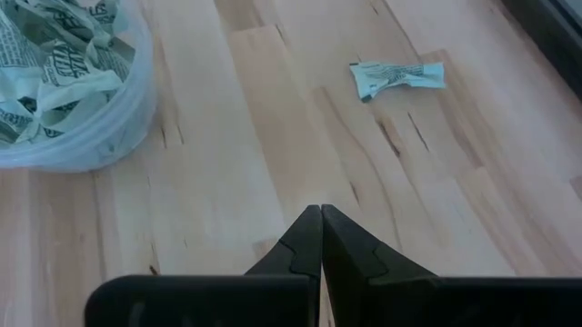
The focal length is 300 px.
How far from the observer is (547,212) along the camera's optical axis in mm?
176

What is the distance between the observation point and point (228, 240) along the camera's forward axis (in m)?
0.160

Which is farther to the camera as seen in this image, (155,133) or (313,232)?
(155,133)

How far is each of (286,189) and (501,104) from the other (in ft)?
0.531

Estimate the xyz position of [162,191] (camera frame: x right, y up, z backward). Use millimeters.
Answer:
(-74, -15, -168)

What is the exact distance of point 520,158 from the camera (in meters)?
0.188

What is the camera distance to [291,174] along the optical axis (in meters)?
0.175

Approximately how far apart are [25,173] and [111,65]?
93mm

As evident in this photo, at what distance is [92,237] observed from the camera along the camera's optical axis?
0.156 metres

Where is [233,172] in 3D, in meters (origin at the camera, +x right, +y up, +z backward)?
(-0.035, -0.004, -0.174)

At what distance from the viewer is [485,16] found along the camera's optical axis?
0.232 metres

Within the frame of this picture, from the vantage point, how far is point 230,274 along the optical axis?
0.158 meters

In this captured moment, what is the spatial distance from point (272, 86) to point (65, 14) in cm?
11.2

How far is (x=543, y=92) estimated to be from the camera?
0.683 ft

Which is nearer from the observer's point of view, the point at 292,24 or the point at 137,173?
the point at 137,173

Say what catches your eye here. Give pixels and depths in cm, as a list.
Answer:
- loose sachet (397,76): 19.6 cm

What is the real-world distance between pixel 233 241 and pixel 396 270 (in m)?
0.115

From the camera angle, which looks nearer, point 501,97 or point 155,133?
point 155,133
